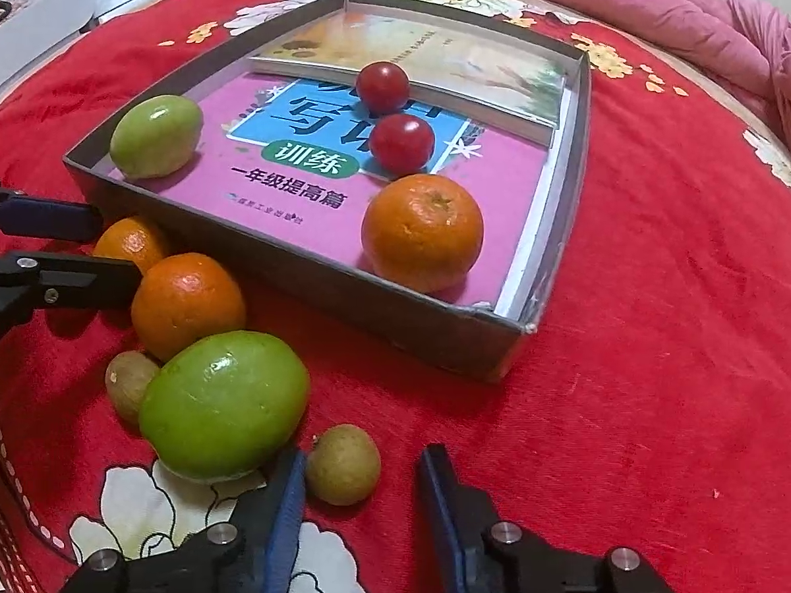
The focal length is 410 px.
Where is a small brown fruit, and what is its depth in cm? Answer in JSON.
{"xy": [341, 464], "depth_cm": 10.9}
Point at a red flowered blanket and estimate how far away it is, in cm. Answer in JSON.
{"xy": [666, 352], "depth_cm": 13.4}
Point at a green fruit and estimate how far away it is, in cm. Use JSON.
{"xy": [224, 405], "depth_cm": 10.5}
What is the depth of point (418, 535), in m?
0.11
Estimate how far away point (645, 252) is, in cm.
15.7
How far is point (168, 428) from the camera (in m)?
0.10
